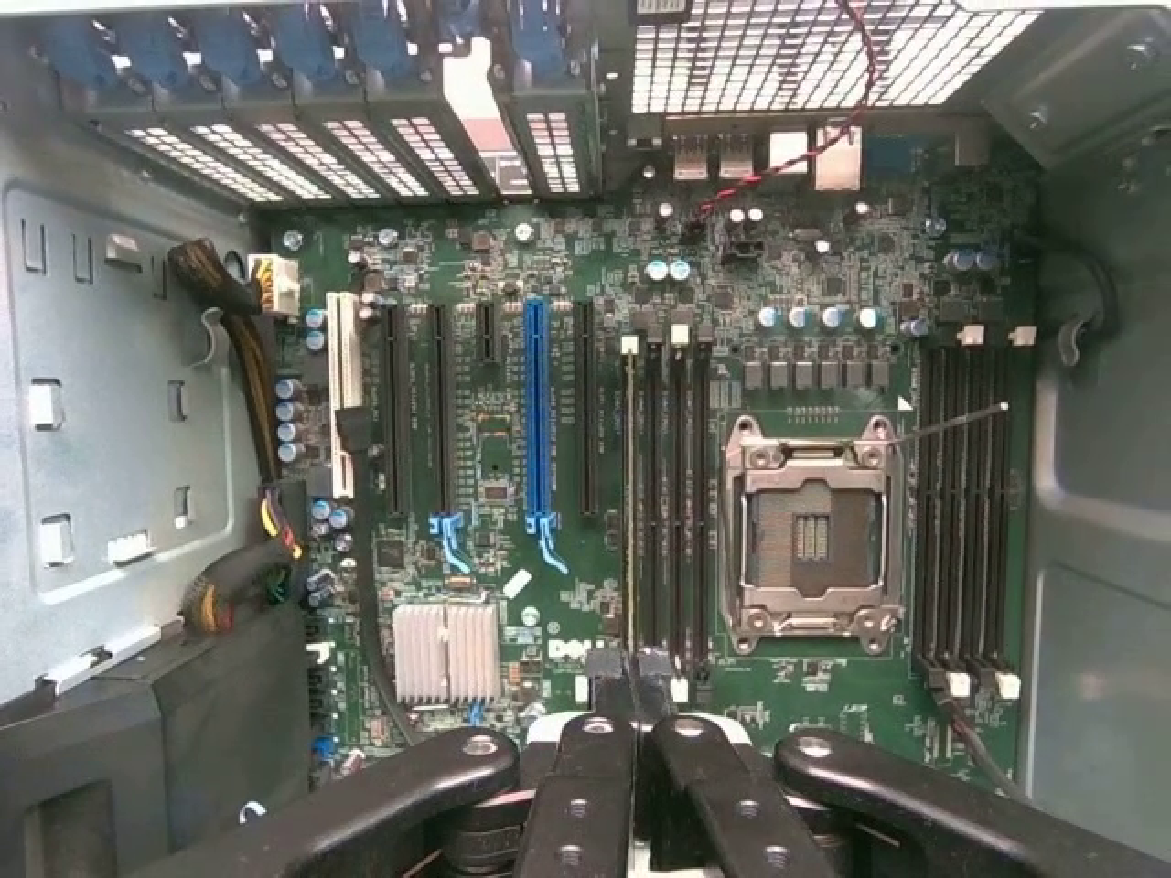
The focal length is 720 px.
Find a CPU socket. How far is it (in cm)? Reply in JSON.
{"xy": [811, 507], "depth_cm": 30.7}
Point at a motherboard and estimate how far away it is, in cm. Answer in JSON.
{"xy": [652, 403], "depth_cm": 30.7}
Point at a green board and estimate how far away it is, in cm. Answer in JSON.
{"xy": [461, 256], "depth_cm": 30.9}
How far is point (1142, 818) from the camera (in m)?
0.244
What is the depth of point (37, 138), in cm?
19.7
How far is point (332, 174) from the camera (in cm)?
26.6
